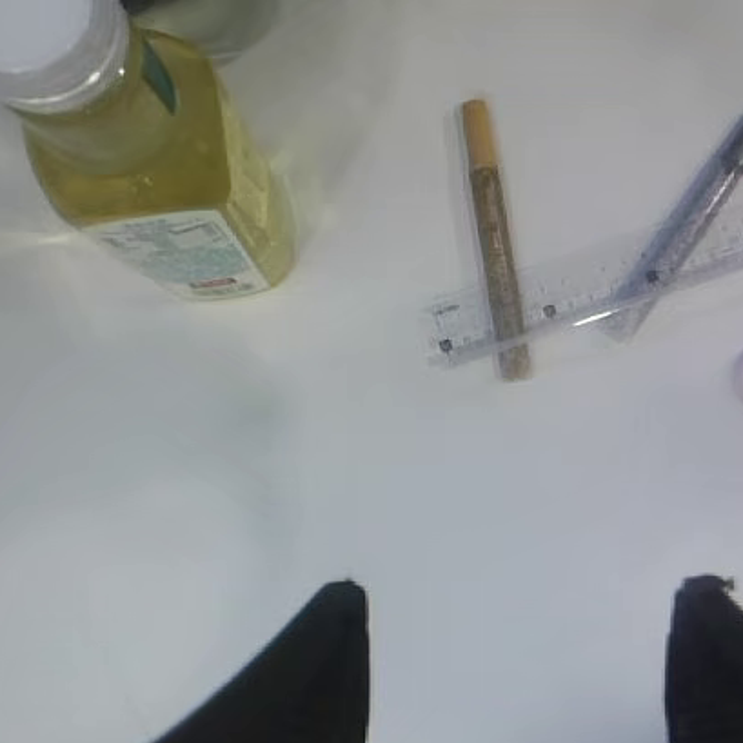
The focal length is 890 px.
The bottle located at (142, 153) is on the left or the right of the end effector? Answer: Left for the bottle located at (142, 153).
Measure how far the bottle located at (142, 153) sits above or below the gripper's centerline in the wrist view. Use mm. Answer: Go 48 mm up.
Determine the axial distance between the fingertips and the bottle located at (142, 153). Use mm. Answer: Approx. 164 mm.
